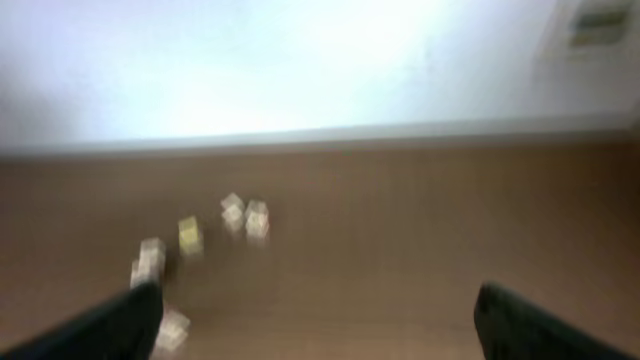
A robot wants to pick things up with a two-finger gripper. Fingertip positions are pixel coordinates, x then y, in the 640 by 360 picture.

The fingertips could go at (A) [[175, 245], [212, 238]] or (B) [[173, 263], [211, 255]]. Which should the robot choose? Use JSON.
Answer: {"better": "A", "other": "misses"}

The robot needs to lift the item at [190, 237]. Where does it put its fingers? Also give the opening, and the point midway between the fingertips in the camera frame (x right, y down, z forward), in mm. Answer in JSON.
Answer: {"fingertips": [[178, 251], [207, 232]], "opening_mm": 57, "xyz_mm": [-219, 112, 573]}

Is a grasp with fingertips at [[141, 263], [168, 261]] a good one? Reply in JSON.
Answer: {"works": true}

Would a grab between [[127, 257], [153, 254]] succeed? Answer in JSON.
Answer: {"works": false, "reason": "finger_hits_object"}

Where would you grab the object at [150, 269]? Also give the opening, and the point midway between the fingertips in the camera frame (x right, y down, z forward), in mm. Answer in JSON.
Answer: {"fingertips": [[133, 268], [177, 261]], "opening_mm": 75, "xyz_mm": [-275, 147, 548]}

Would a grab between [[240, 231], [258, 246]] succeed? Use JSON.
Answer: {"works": false, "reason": "slips"}

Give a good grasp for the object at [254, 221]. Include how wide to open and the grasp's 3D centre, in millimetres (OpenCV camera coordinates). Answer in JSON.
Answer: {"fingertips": [[244, 229], [269, 236]], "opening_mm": 52, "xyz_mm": [-106, 95, 574]}

